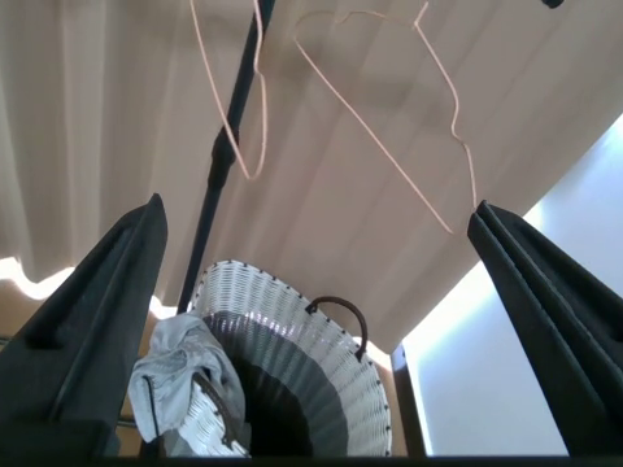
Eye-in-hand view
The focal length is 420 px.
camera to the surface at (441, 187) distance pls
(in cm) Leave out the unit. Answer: 106.4
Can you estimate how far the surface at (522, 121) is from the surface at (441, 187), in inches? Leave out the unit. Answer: 9.0
